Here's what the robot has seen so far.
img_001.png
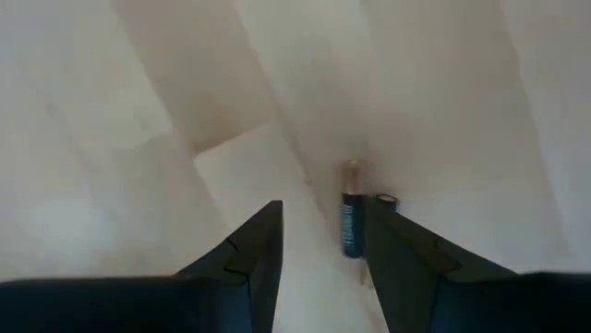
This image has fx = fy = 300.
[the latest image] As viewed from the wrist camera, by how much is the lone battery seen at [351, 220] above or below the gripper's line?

Offset is 1.8cm down.

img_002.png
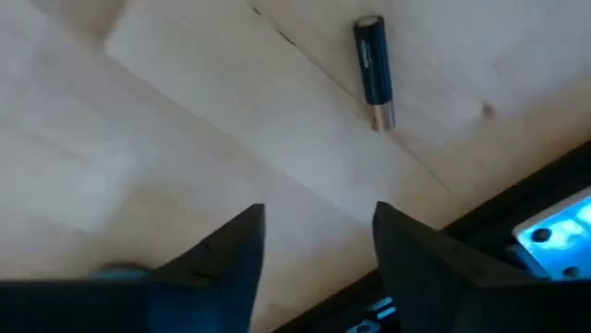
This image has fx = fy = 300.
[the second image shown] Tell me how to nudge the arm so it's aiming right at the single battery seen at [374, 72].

2.1cm to the right and 4.9cm up, then it's aligned.

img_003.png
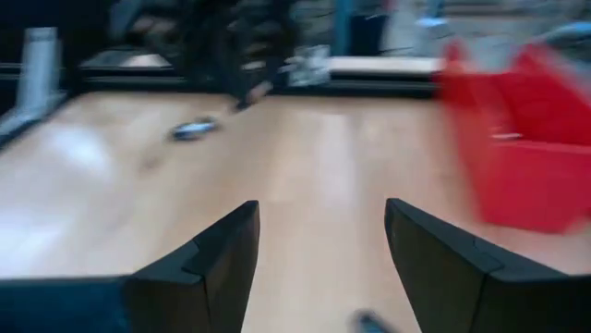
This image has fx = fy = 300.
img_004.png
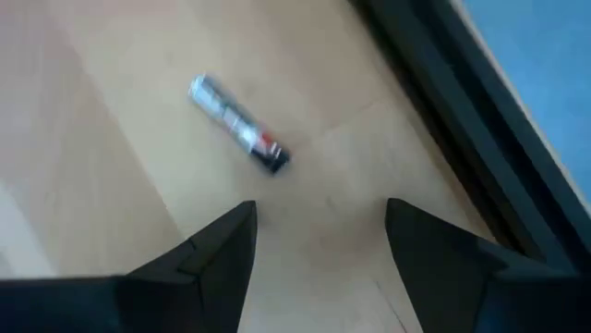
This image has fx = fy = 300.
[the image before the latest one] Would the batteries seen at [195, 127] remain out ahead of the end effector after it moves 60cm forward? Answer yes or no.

No

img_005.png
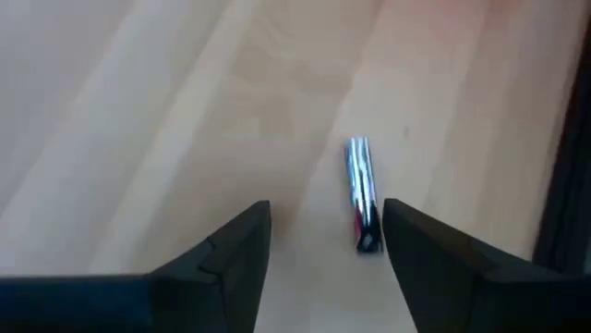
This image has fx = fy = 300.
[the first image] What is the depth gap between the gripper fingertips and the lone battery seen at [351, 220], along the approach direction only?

It's 2.9cm.

